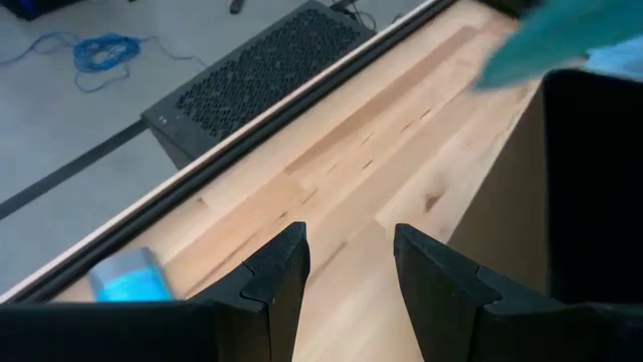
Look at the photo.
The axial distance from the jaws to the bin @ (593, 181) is 157 millimetres.
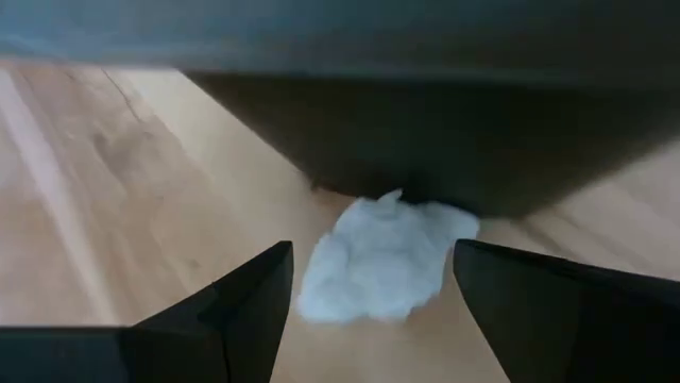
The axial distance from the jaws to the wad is 19 millimetres.
